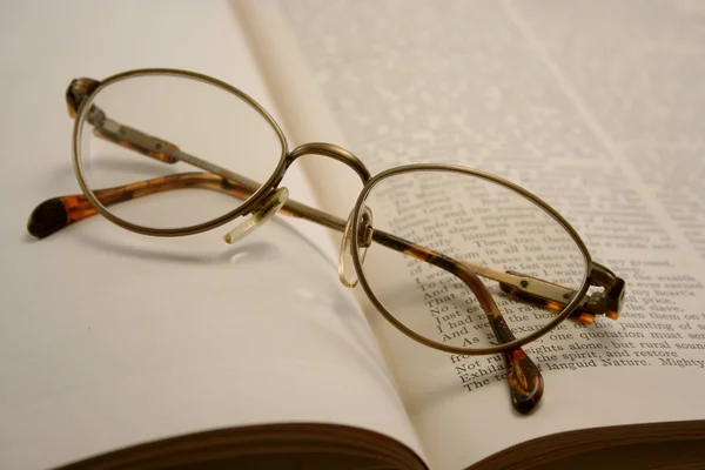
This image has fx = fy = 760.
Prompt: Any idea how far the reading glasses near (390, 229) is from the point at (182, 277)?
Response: 51 mm

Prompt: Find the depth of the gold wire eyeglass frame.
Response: 165 mm

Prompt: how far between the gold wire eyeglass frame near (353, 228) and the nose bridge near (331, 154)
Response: 17 mm

